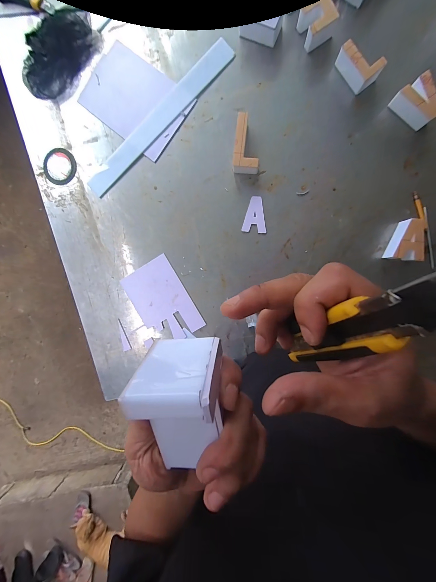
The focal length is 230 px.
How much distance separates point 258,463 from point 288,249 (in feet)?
1.566

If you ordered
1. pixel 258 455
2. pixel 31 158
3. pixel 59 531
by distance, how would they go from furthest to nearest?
pixel 59 531
pixel 31 158
pixel 258 455

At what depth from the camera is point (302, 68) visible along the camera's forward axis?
0.533 metres

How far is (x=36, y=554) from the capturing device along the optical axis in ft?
5.099

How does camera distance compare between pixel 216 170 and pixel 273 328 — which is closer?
pixel 273 328

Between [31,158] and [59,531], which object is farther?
[59,531]

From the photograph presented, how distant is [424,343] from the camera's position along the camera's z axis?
1.314 meters

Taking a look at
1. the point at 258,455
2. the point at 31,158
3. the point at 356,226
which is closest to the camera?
the point at 258,455

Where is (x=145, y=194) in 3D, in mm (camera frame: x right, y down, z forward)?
(-181, -241, 587)

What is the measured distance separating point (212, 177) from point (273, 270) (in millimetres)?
271

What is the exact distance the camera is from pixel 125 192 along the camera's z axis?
1.949 feet

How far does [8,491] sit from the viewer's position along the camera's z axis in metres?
1.672

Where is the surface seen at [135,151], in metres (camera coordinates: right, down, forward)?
(-0.203, -0.345, 0.578)

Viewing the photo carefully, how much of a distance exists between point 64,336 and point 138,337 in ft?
4.124

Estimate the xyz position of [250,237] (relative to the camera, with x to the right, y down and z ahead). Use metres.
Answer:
(0.078, -0.129, 0.566)

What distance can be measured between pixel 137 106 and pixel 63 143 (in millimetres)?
216

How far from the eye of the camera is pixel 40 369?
1.696 metres

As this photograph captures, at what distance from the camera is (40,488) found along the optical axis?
1.591m

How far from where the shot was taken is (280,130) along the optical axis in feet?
1.755

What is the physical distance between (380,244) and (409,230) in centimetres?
6.0

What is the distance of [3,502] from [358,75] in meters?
2.813

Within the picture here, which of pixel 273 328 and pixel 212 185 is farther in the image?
pixel 212 185

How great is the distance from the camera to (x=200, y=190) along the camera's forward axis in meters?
0.570
